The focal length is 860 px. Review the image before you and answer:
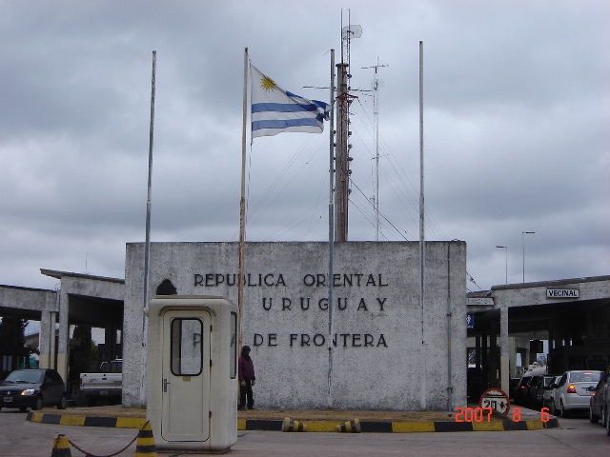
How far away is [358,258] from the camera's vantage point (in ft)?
81.4

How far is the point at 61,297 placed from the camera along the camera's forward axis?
3325 centimetres

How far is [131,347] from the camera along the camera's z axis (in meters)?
25.1

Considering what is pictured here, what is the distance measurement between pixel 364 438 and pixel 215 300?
559 centimetres

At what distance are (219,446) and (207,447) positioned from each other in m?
0.20

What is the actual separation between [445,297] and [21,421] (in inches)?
465

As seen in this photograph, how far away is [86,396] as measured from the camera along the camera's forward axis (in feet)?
104

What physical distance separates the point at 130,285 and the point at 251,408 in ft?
18.4

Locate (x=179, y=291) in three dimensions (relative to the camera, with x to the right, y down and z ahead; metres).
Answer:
(-3.66, 1.85, 25.23)

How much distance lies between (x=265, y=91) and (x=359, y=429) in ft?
32.2

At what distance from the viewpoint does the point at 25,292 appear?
36719mm

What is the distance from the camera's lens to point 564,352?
41188 mm

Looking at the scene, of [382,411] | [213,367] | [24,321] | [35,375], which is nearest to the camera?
[213,367]

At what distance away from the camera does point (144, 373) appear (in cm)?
2430

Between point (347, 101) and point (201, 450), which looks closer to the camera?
point (201, 450)

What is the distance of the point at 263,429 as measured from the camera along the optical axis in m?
19.1

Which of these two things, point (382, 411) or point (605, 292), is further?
point (605, 292)

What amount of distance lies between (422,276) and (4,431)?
1148 cm

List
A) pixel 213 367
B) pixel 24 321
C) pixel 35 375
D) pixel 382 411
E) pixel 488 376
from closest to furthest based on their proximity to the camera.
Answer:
1. pixel 213 367
2. pixel 382 411
3. pixel 35 375
4. pixel 488 376
5. pixel 24 321

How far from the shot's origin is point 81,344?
2207 inches

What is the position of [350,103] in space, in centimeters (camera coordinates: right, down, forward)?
(179, -497, 3422)

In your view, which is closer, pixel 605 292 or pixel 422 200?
pixel 422 200

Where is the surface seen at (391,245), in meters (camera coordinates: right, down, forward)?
(2.47, 0.48, 24.75)
